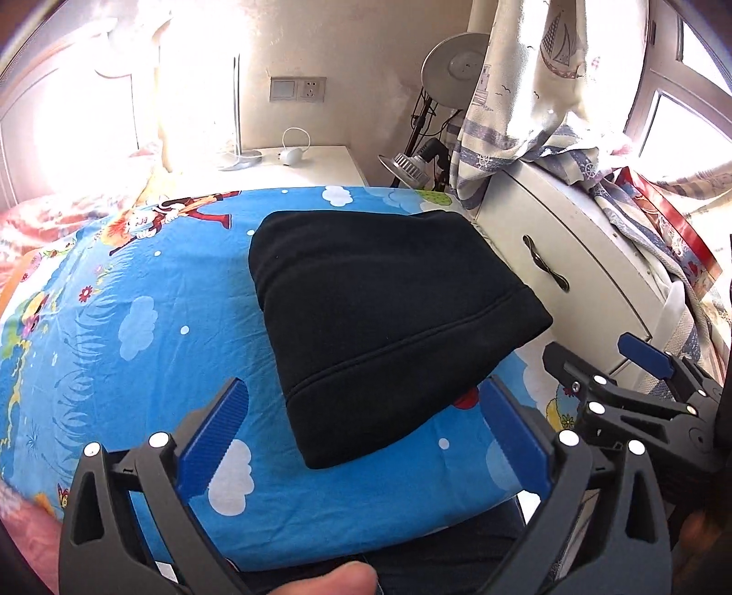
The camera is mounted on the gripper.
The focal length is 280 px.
How far does pixel <286, 143> sit from pixel <154, 121>? Give it in cm. Roughly is fine. -> about 48 cm
Which has the lower depth value, pixel <491, 224> or pixel <366, 356>? -> pixel <366, 356>
Work out how far pixel <261, 366> is from the camera's viewpoint. Give it in cm. Roughly is fine. -> about 28 cm
How far from the camera would you say pixel <311, 148> is? Give it in cm. Roughly is fine. -> about 81 cm
Compute the depth of pixel <525, 261> in camera coordinates. Give it in cm. Roughly is fine. -> about 43 cm
Give me the direct distance from pixel <261, 366> to pixel <491, 224>. Give it in cm. Roughly is fine. -> about 49 cm
